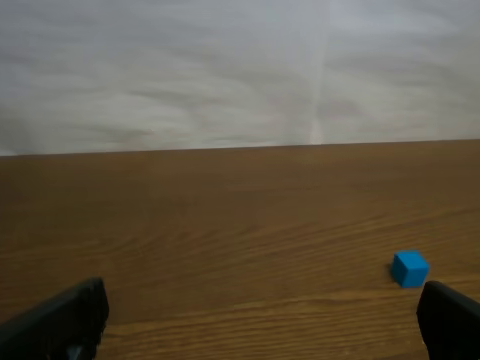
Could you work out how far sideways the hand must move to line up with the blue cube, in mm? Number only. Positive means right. +143
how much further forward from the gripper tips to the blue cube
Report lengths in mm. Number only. 197
